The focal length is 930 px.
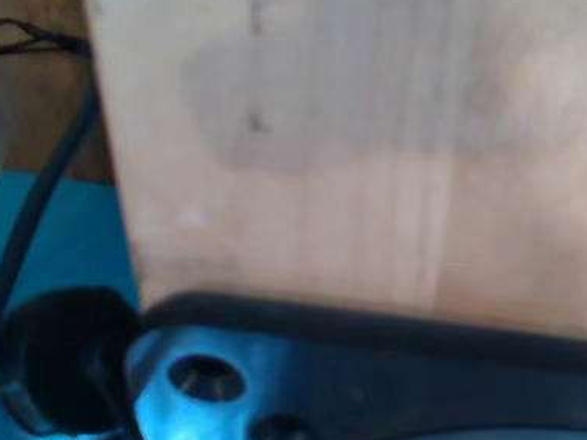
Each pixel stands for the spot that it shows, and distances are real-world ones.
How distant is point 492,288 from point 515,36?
3.9 cm

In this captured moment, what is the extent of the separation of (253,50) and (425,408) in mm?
60

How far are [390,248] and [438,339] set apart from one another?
0.66 inches

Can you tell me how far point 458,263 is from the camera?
0.400ft

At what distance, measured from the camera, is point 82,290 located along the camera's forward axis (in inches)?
5.90

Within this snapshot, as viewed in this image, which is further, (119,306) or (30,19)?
(30,19)

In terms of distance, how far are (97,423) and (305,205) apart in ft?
0.179

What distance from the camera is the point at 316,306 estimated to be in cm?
13.2

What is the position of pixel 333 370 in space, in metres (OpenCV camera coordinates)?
(0.006, 0.021, 0.133)

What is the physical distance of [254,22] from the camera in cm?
10.2

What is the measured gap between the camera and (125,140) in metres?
0.117

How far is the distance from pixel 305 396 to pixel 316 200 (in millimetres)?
35

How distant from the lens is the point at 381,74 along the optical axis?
0.104 meters

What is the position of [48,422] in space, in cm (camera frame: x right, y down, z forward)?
(-3.7, 3.1, 14.5)

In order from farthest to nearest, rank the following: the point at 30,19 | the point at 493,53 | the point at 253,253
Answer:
the point at 30,19, the point at 253,253, the point at 493,53

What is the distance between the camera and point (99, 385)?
14.6cm

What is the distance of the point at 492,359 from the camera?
0.417 ft

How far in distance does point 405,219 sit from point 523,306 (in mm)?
22

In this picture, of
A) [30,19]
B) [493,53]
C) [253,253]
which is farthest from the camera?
[30,19]

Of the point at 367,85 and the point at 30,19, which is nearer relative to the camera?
the point at 367,85

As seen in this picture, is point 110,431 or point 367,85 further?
point 110,431

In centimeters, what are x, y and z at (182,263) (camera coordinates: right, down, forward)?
(-1.5, 0.6, 13.1)

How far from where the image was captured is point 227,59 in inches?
4.17
